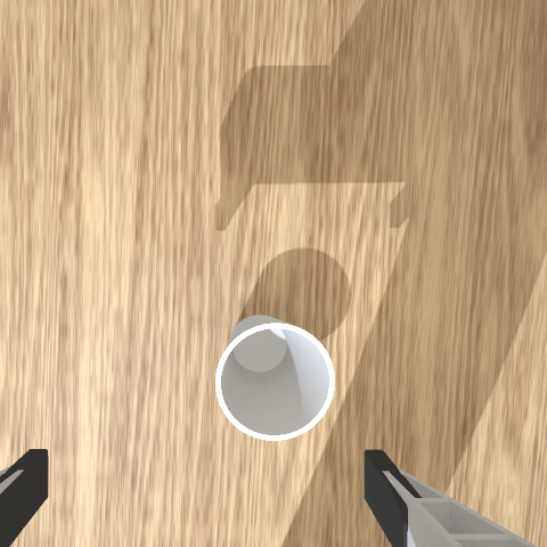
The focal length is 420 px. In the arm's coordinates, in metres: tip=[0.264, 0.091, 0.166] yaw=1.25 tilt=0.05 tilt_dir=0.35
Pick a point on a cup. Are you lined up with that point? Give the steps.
Cup: pixel (274, 378)
Going straight down, the gripper lands at: (213, 338)
Gap right in the picture ≈ 0.044 m
Gap up in the picture ≈ -0.025 m
Picture right, in the arm's axes = (cos(yaw), sin(yaw)) = (cos(1.25), sin(1.25)) = (0.315, 0.949)
Picture up, in the arm's axes = (-sin(yaw), cos(yaw)) = (-0.949, 0.315)
Move = gap right × picture right + gap up × picture up = 0.044 × (0.315, 0.949) + (-0.025) × (-0.949, 0.315) = (0.038, 0.034) m
New position = tip + move = (0.264, 0.091) + (0.038, 0.034) = (0.302, 0.125) m
Distance to move = √(0.038² + 0.034²) = 0.051 m
Lined up (within 0.02 m)? 0.051 ≥ 0.02, so no
